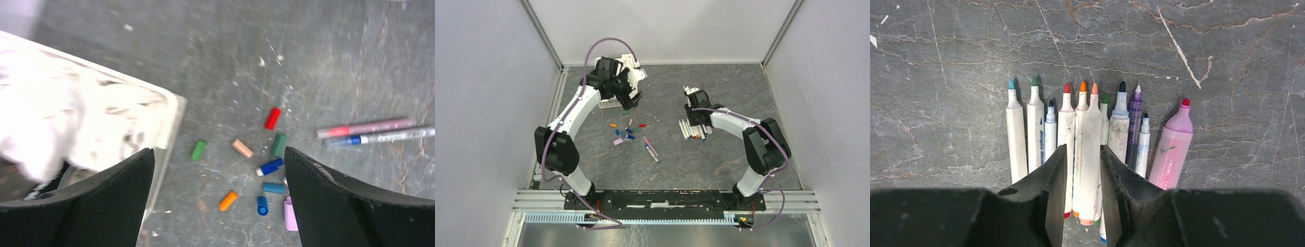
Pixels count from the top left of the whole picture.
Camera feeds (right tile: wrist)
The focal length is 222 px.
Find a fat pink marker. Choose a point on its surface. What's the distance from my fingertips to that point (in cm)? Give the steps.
Where the fingertips would meet: at (1083, 149), depth ≈ 15.0 cm
Fat pink marker: at (1173, 146), depth ≈ 17.1 cm
Ahead = object depth - fingertip depth = 17.1 - 15.0 = 2.1 cm
Right of the fingertips ≈ 6.9 cm
Down from the fingertips ≈ 0.1 cm
Total distance = sqrt(ahead^2 + right^2 + down^2) = sqrt(2.1^2 + 6.9^2 + 0.1^2) = 7.2 cm
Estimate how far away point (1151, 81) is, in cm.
17.0
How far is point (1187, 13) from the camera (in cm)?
15.9
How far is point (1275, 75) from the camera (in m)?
0.17
